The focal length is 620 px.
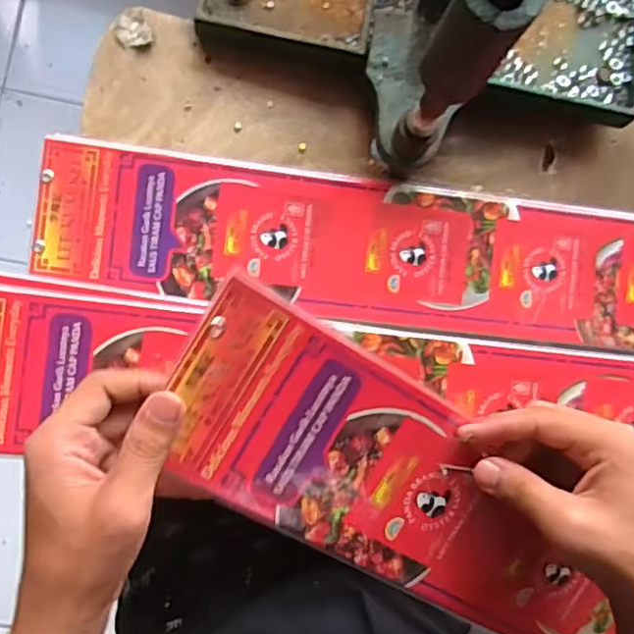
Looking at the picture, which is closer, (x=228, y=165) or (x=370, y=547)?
(x=370, y=547)

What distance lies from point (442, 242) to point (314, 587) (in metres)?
0.296

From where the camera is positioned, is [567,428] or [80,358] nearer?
[567,428]

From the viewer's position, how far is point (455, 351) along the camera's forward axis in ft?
1.524

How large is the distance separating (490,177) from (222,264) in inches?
9.18

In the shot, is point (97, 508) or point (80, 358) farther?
point (80, 358)

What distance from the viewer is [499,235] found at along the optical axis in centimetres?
51.2

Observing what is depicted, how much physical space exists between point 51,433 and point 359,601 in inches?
11.25

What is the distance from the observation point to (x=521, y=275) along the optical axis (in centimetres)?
51.4

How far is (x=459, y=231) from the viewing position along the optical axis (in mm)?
506

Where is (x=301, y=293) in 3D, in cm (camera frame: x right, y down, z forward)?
(-1.2, -1.7, 48.5)

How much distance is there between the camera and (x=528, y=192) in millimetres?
526

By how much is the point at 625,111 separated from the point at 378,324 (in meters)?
0.268

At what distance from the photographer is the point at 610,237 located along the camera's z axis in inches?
20.75

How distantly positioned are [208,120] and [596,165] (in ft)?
1.076

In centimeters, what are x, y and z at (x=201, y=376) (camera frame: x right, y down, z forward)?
(-6.0, 3.1, 32.0)

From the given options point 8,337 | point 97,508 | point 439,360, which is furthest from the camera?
point 439,360

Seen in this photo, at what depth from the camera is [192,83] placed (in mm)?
501

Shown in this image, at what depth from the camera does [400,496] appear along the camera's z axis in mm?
362

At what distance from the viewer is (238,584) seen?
0.517 metres

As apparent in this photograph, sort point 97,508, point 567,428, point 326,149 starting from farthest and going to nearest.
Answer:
point 326,149
point 567,428
point 97,508

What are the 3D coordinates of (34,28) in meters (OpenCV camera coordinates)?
(-0.560, -0.570, 1.262)

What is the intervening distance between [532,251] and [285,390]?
282 mm
